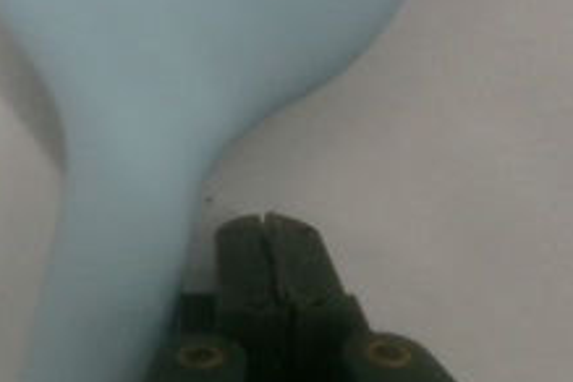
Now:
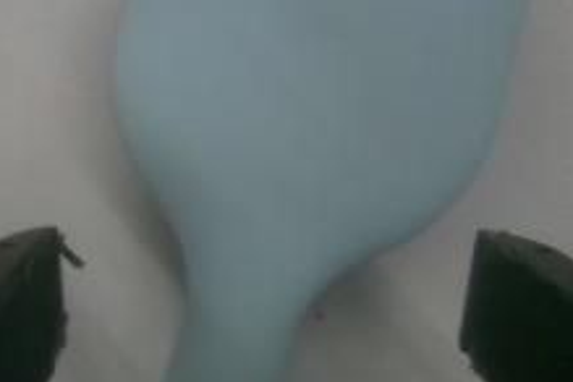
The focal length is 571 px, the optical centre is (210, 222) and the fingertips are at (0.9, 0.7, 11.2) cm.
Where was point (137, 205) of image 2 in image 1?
out of view
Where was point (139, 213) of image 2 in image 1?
[0, 65]
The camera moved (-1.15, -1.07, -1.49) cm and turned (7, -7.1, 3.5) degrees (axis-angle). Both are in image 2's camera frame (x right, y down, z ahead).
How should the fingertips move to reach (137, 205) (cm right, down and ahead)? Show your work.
Same point in image 1: out of view, so can't triangulate
Estimated depth ≈ 13.5 cm
Right of the camera = (x - centre x) · depth / focal length = (137 - 210) · 13.5 / 571 = -1.7 cm
Down from the camera = (y - centre y) · depth / focal length = (205 - 222) · 13.5 / 571 = -0.4 cm
From the fingertips = (right, down, depth) - fingertips = (-1.7, -0.4, 13.5) - (0.9, 0.7, 11.2) = (-2.6, -1.1, 2.3) cm
Between the fingers? no
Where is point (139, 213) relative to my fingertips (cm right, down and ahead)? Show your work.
Same point in image 1: (0, 65)
Lens distortion: small
Without the rotation = (0, 65) rotated by (-7, 7.1, -3.5) degrees = (75, 152)
Parallax in x = 75 - 139 = -64 px
Pixels from centre = 75 - 210 = -135 px
Depth = (focal length · move right - pixels from centre · move ahead) / parallax = (571 · (-1.15) - (-135) · (-1.49)) / (-64) = (-656.65 - 201.15) / (-64) = -857.8 / (-64) = 13.4 cm
Right of the camera = (x - centre x) · depth / focal length = (139 - 210) · 13.4 / 571 = -1.7 cm
Down from the camera = (y - centre y) · depth / focal length = (213 - 222) · 13.4 / 571 = -0.2 cm
From the fingertips = (right, down, depth) - fingertips = (-1.7, -0.2, 13.4) - (0.9, 0.7, 11.2) = (-2.6, -0.9, 2.2) cm
Between the fingers? no
